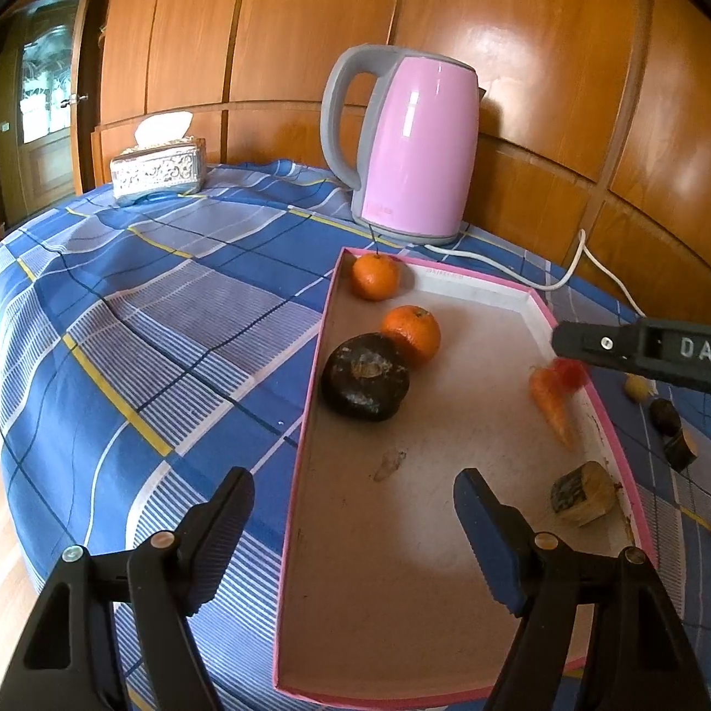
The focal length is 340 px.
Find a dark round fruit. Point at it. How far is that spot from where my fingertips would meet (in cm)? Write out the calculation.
Where the fingertips would meet: pixel (351, 468), depth ≈ 13.1 cm
Dark round fruit: pixel (365, 378), depth ≈ 17.5 cm
Ahead = object depth - fingertip depth = 17.5 - 13.1 = 4.4 cm
Right of the fingertips ≈ 0.7 cm
Down from the fingertips ≈ -3.6 cm
Straight-line distance = √(ahead² + right² + down²) = √(4.4² + 0.7² + (-3.6)²) = 5.7 cm
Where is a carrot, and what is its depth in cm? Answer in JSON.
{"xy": [551, 405], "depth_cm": 19.9}
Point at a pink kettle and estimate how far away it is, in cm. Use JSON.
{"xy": [411, 148], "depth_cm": 29.9}
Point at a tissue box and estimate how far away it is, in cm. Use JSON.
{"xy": [159, 167], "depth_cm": 41.9}
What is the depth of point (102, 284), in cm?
24.7
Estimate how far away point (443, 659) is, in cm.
10.2
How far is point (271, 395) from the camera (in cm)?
19.0
